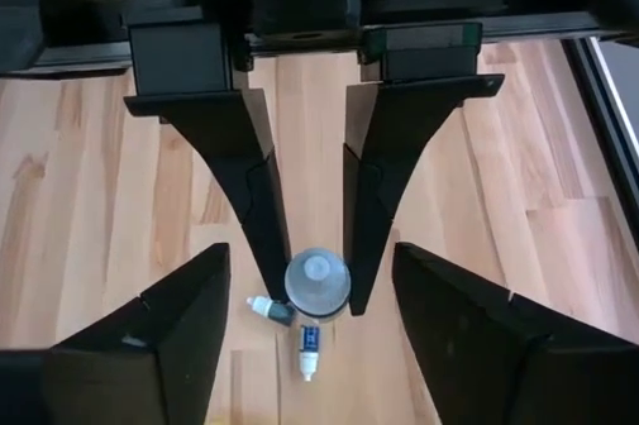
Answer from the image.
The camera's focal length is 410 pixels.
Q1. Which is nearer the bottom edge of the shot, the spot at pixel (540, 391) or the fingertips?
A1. the spot at pixel (540, 391)

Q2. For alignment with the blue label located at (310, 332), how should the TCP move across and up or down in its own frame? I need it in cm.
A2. 1.6 centimetres right; 19.5 centimetres down

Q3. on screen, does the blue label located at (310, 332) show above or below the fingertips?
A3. below

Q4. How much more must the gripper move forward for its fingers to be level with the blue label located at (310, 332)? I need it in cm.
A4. 21.4 centimetres

